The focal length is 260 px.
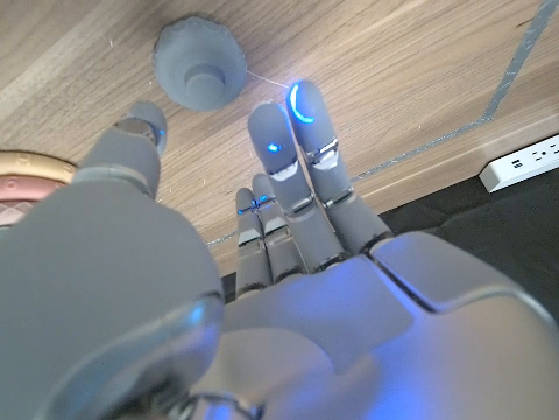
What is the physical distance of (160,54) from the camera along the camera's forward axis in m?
0.159

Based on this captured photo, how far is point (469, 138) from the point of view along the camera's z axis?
402 mm

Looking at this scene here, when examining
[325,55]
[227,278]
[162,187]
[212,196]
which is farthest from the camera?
[227,278]

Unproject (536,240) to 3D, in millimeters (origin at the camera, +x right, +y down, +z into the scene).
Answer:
(510, 57, 508)

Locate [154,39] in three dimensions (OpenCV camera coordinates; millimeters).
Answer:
(-77, -97, 164)

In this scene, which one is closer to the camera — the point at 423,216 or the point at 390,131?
the point at 390,131

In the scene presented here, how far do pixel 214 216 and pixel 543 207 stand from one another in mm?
642

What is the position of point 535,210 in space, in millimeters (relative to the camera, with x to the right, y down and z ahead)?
(519, 1, 522)

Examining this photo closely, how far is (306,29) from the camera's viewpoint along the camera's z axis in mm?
183

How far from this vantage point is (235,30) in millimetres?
172

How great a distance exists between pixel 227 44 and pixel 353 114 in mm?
161

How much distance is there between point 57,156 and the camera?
0.733ft

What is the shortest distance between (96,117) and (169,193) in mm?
124

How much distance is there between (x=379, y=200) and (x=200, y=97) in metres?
0.447

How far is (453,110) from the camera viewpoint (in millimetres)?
322

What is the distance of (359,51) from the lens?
8.32 inches

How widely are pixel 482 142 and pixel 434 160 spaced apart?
8.0 centimetres

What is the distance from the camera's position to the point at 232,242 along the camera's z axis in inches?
20.59

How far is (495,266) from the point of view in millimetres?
525

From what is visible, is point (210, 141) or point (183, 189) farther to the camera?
point (183, 189)

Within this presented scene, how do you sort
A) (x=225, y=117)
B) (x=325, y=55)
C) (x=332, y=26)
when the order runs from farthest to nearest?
(x=225, y=117) → (x=325, y=55) → (x=332, y=26)

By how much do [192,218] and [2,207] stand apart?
0.210 meters
